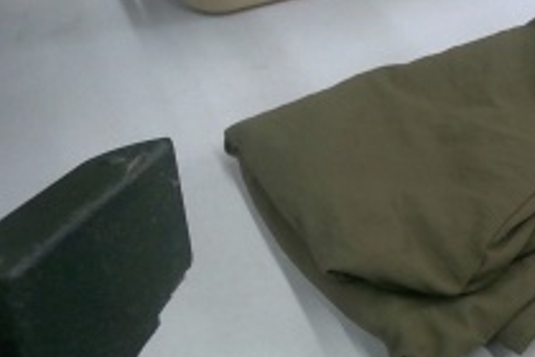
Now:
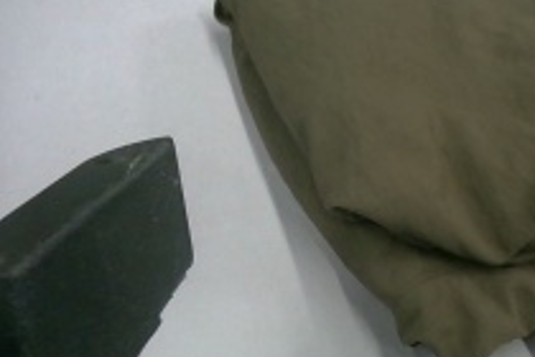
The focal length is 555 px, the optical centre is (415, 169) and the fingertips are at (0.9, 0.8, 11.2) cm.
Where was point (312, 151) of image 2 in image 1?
[307, 236]
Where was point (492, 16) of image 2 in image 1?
[433, 113]
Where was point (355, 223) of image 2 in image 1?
[347, 281]
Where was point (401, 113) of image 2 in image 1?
[369, 197]
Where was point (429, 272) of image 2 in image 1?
[406, 308]
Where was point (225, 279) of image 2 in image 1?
[258, 341]
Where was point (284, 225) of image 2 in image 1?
[297, 295]
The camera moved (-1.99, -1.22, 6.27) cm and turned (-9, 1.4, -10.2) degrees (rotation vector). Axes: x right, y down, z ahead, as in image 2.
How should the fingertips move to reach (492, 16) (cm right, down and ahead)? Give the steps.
In image 1: (433, 113)
Lens distortion: small
With the camera's turn undone = (433, 113) rotated by (9, -1.4, 10.2) degrees = (438, 26)
Shift in x = 438 - 492 = -54 px
Pixels from centre = 438 - 415 = 23 px
Depth = (focal length · move right - pixels from centre · move ahead) / shift = (555 · (-1.99) - 23 · 6.27) / (-54) = (-1104.45 - 144.21) / (-54) = -1248.66 / (-54) = 23.1 cm
Right of the camera = (x - centre x) · depth / focal length = (492 - 415) · 23.1 / 555 = 3.2 cm
Down from the camera = (y - centre y) · depth / focal length = (16 - 169) · 23.1 / 555 = -6.4 cm
From the fingertips = (right, down, depth) - fingertips = (3.2, -6.4, 23.1) - (0.9, 0.8, 11.2) = (2.3, -7.2, 11.9) cm
Between the fingers? no
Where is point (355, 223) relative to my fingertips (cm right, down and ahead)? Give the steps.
In image 1: (347, 281)
Lens distortion: small
With the camera's turn undone = (347, 281) rotated by (9, -1.4, 10.2) degrees = (324, 178)
Shift in y = 178 - 223 = -45 px
Pixels from centre = 178 - 169 = 9 px
Depth = (focal length · move down - pixels from centre · move ahead) / shift = (555 · (-1.22) - 9 · 6.27) / (-45) = (-677.1 - 56.43) / (-45) = -733.53 / (-45) = 16.3 cm
Right of the camera = (x - centre x) · depth / focal length = (355 - 415) · 16.3 / 555 = -1.8 cm
Down from the camera = (y - centre y) · depth / focal length = (223 - 169) · 16.3 / 555 = 1.6 cm
From the fingertips = (right, down, depth) - fingertips = (-1.8, 1.6, 16.3) - (0.9, 0.8, 11.2) = (-2.7, 0.8, 5.1) cm
Between the fingers? no
